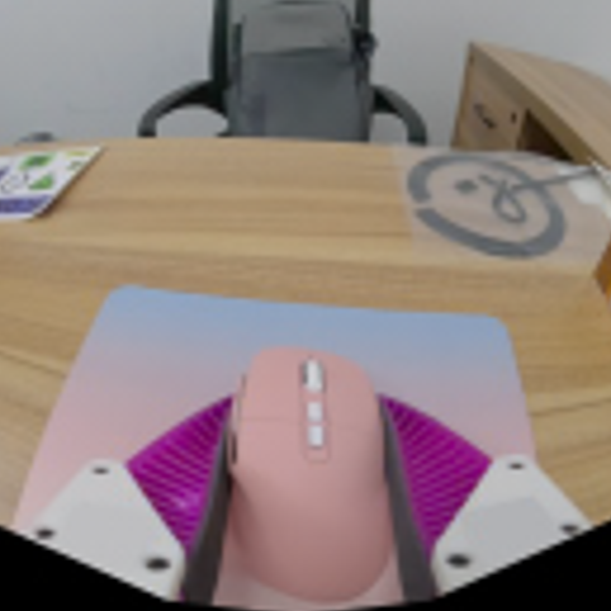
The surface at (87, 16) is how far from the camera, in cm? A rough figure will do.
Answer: 115cm
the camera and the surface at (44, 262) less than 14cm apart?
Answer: nope
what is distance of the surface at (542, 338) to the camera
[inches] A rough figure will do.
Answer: 10in
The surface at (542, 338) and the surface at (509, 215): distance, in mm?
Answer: 138mm
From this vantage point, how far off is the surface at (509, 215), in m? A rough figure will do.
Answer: 0.33m
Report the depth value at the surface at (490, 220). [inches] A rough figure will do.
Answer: 13in
